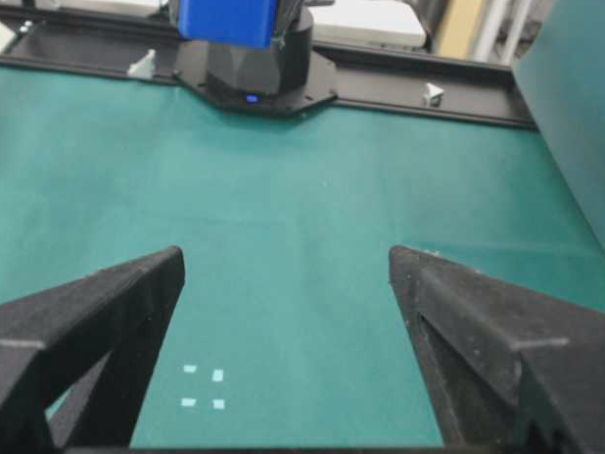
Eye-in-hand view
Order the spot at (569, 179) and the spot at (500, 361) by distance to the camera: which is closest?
The spot at (500, 361).
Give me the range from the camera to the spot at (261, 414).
Roughly 42.2 cm.
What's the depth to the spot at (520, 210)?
Roughly 65.7 cm.
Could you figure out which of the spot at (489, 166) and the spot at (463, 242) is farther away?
The spot at (489, 166).
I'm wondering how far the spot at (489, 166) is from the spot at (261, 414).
Roughly 42.1 cm.
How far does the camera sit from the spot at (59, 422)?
Roughly 11.8 cm.
